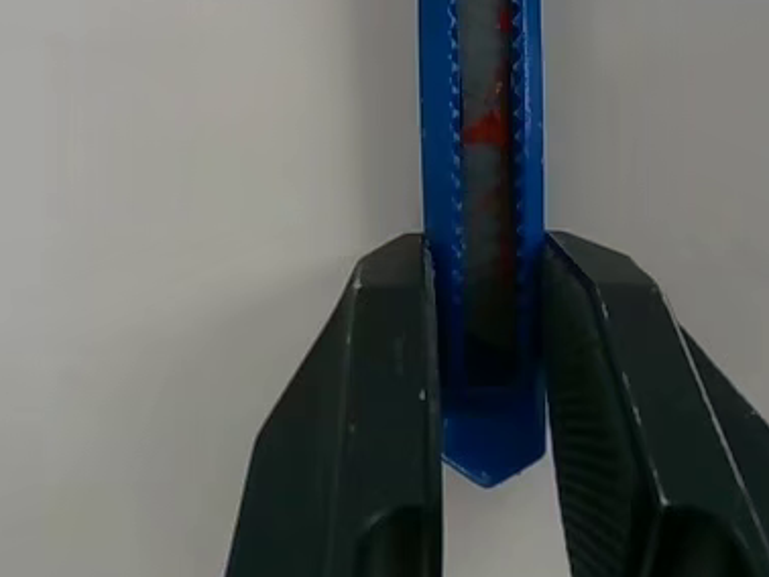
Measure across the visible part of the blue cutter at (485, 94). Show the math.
Physical size ≈ 1.4 cm
Edges: (419, 95), (541, 94)
Size in the image = √((541 − 419)² + (95 − 94)²) = 122 px
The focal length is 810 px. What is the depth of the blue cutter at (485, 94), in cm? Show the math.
Distance = focal length × physical size / size in the image = 810 × 1.4 / 122 = 9.3 cm
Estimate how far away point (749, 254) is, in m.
0.099
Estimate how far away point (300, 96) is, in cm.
10.3
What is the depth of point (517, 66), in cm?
9.4
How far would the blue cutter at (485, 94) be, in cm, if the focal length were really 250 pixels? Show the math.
Distance = focal length × physical size / size in the image = 250 × 1.4 / 122 = 2.9 cm
